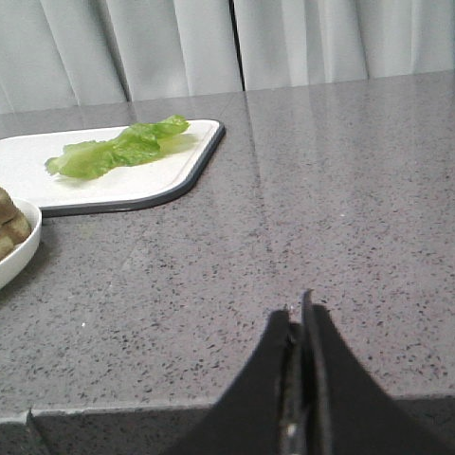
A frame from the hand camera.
The straight-line distance between the gripper tips and the plate seen at (10, 265) is 25.3 cm.
With respect to the gripper tips, the lateral displacement of the green lettuce seen at (143, 142) is 15.5 cm left.
From the lens, the green lettuce seen at (143, 142) is about 47.4 cm away.
